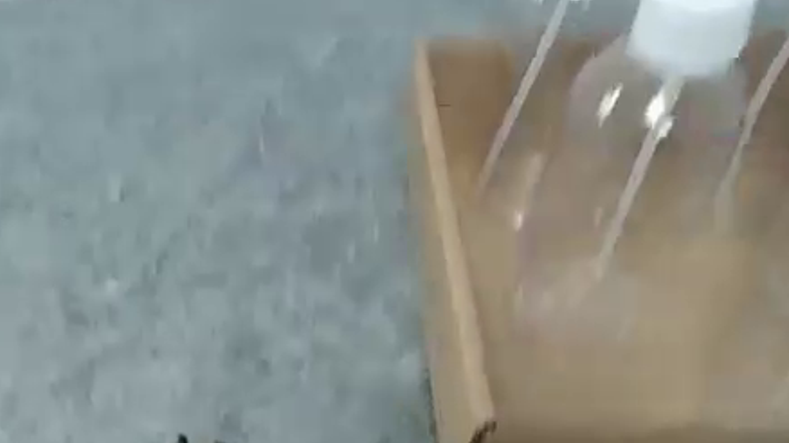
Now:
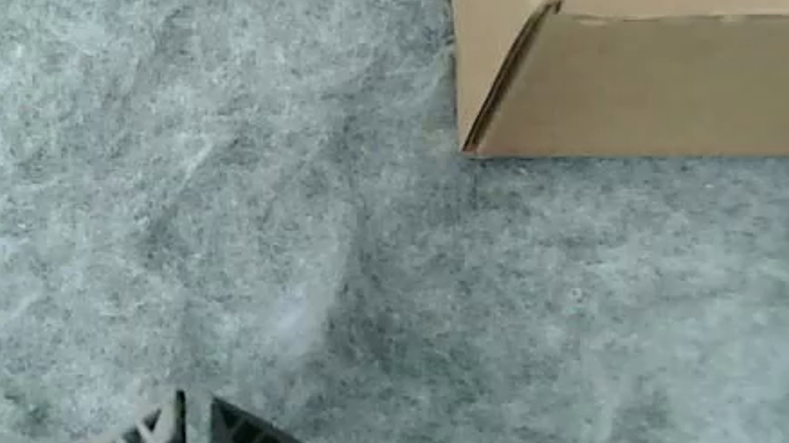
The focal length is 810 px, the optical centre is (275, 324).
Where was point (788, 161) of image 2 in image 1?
out of view
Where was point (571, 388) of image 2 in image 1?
out of view
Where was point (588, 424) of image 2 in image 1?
out of view
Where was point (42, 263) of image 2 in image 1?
out of view
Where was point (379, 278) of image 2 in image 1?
out of view
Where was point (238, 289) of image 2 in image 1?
out of view
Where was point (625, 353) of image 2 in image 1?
out of view
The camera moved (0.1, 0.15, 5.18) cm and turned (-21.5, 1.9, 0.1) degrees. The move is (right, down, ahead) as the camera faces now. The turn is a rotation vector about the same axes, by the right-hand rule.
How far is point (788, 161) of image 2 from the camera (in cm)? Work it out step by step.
Match in image 1: out of view, so can't triangulate
Estimated depth ~ 15.4 cm
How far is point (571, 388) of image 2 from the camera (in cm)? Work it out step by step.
Match in image 1: out of view, so can't triangulate
Estimated depth ~ 14.6 cm
